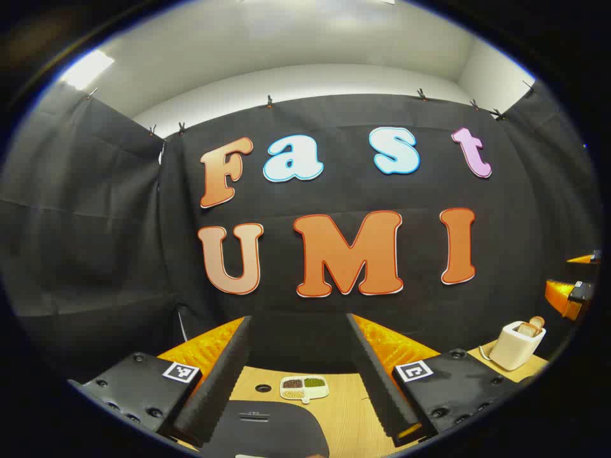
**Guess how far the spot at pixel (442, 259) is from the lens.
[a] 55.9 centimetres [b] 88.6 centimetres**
[a]

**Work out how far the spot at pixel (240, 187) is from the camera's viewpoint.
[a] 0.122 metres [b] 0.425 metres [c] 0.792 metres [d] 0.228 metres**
[c]

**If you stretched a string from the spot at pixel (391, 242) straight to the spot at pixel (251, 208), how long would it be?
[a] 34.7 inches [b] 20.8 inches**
[b]

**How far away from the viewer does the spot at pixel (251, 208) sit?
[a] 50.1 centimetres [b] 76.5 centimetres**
[b]

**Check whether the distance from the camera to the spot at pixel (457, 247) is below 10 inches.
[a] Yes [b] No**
[b]

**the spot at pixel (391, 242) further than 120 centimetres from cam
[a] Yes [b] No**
[b]

